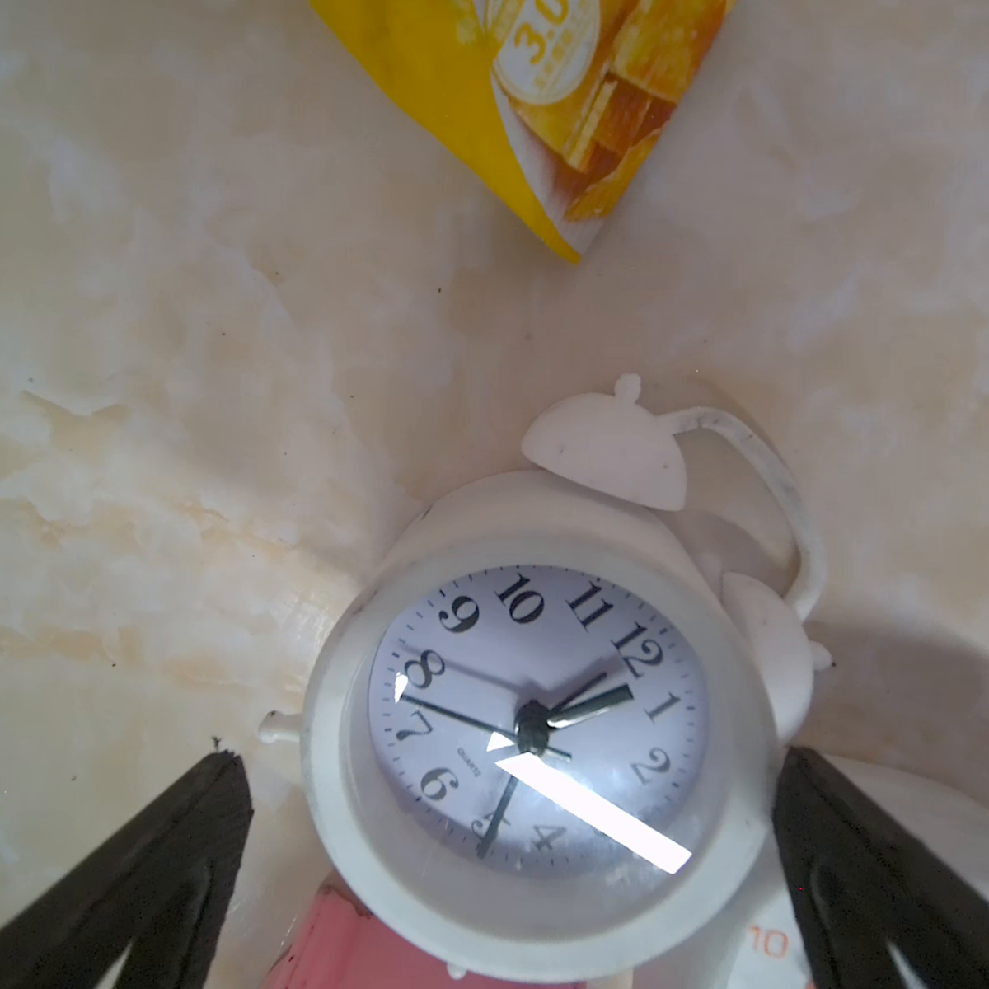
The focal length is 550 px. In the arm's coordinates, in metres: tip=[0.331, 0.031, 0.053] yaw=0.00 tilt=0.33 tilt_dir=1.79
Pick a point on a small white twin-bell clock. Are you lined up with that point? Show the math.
Small white twin-bell clock: pixel (539, 736)
Where the gripper would land: (505, 742)
Gap right in the picture ≈ 0.006 m
Gap up in the picture ≈ 0.002 m
Picture right, in the arm's axes = (cos(yaw), sin(yaw)) = (cos(0.00), sin(0.00)) = (1.000, 0.000)
Picture up, in the arm's axes = (-sin(yaw), cos(yaw)) = (0.000, 1.000)
Move = gap right · picture right + gap up · picture up = 0.006 · (1.000, 0.000) + 0.002 · (0.000, 1.000) = (0.006, 0.002) m
New position = tip + move = (0.331, 0.031) + (0.006, 0.002) = (0.337, 0.033) m
Length of the move = √(0.006² + 0.002²) = 0.006 m
Lined up (within 0.02 m)? 0.006 < 0.02, so yes
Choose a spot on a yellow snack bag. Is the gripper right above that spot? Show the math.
Yellow snack bag: pixel (560, 110)
Where the gripper would land: (505, 742)
Gap right in the picture ≈ 0.009 m
Gap up in the picture ≈ 0.108 m
Picture right, in the arm's axes = (cos(yaw), sin(yaw)) = (cos(0.00), sin(0.00)) = (1.000, 0.000)
Picture up, in the arm's axes = (-sin(yaw), cos(yaw)) = (0.000, 1.000)
Move = gap right · picture right + gap up · picture up = 0.009 · (1.000, 0.000) + 0.108 · (0.000, 1.000) = (0.009, 0.108) m
New position = tip + move = (0.331, 0.031) + (0.009, 0.108) = (0.340, 0.139) m
Length of the move = √(0.009² + 0.108²) = 0.108 m
Lined up (within 0.02 m)? 0.108 ≥ 0.02, so no
